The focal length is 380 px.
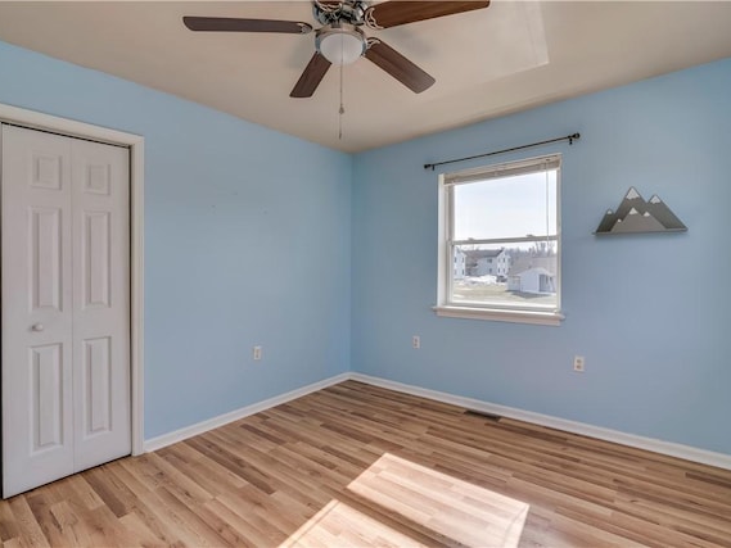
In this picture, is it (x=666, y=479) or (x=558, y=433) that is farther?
(x=558, y=433)

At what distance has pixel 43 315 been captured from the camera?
234 centimetres

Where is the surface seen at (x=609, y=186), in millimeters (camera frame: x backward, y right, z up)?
(-2662, 1760, 629)

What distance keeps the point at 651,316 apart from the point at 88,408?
3.76 meters

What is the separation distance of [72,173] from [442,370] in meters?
3.18

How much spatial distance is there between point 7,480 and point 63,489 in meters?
0.28

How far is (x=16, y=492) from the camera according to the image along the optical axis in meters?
2.23

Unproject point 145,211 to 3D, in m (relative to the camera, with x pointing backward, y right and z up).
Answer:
(-2.70, -1.52, 0.44)

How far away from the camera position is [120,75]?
2551 mm

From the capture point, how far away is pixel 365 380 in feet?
13.7

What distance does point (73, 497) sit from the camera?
2.20 meters

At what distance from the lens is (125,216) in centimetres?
265

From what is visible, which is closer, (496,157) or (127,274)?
(127,274)

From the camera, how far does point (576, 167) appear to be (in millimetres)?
2808

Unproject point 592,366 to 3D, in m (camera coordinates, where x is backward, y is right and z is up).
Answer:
(-2.75, 1.69, -0.69)

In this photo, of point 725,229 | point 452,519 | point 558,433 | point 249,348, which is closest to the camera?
point 452,519

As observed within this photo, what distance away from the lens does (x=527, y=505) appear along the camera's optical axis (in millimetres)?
2005

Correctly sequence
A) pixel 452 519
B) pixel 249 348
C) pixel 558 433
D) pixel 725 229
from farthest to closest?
pixel 249 348
pixel 558 433
pixel 725 229
pixel 452 519

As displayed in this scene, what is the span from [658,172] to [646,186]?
0.35ft

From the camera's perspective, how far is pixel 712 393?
2.31 meters

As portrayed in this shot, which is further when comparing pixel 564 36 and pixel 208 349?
pixel 208 349

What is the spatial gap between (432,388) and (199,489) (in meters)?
2.14

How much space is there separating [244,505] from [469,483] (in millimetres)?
1273
